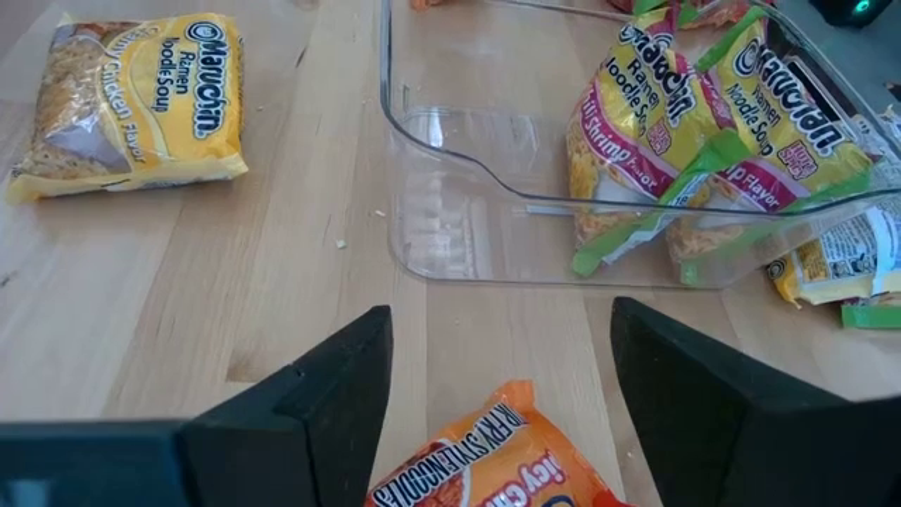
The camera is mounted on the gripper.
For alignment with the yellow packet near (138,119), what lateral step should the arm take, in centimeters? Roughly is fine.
left: 18

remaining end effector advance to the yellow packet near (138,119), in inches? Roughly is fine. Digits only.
6

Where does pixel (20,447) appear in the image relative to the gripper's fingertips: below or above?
below

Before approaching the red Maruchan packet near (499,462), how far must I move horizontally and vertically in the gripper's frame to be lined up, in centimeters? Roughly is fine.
right: 1; down: 8

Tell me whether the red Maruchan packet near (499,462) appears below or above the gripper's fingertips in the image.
below

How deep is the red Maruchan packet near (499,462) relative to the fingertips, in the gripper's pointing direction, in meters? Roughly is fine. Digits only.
0.04

